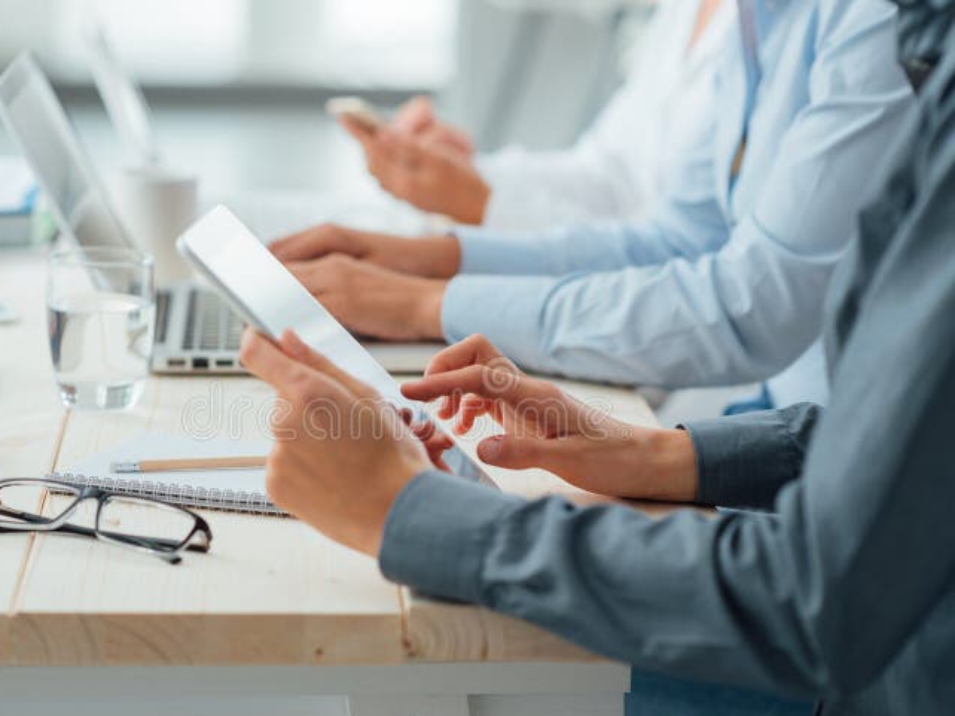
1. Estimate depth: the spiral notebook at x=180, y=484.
4.5 feet
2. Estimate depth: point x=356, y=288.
5.8 feet
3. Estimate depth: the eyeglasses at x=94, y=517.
4.3 feet
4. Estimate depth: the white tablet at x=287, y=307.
4.3 feet
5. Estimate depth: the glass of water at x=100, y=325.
5.2 feet
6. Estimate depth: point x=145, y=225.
6.8 feet
